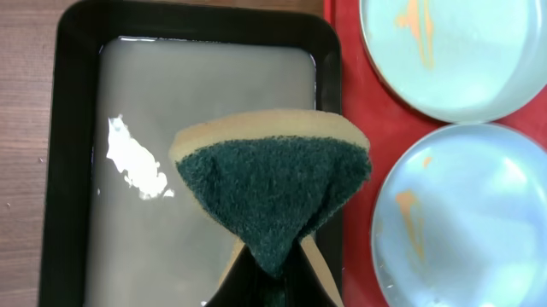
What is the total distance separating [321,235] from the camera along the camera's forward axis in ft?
0.703

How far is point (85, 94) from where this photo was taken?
0.652 ft

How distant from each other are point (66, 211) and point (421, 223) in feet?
0.879

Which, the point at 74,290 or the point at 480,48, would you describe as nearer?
the point at 74,290

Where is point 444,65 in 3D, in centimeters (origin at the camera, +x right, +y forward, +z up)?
(15.3, 24.7, 8.0)

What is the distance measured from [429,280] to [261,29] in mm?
245

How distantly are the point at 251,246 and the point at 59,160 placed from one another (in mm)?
167

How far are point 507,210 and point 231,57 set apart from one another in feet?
0.901

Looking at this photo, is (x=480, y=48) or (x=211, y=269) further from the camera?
(x=480, y=48)

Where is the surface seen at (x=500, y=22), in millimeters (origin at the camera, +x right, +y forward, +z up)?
(209, 253, 122)

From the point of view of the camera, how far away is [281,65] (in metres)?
0.230

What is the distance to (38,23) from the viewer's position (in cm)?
21.5

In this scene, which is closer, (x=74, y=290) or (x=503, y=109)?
(x=74, y=290)

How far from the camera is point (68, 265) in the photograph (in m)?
0.184

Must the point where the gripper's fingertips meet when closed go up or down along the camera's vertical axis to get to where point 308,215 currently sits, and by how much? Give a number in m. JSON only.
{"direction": "up", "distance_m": 0.018}

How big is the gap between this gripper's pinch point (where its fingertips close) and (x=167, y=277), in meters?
0.150

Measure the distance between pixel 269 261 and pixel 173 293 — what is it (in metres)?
0.173

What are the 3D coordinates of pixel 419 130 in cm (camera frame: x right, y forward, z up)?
(12.7, 24.1, 2.0)

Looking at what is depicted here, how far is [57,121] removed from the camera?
0.173 m

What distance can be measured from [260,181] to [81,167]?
7.20 inches

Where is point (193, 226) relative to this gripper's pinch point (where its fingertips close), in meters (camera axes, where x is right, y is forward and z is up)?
(-0.061, 0.118, -0.022)

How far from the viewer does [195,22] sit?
0.661 feet

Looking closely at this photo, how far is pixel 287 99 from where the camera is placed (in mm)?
228

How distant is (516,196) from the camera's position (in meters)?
0.245

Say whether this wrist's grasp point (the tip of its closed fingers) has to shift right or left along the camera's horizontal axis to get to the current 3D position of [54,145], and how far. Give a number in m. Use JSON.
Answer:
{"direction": "left", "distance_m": 0.135}
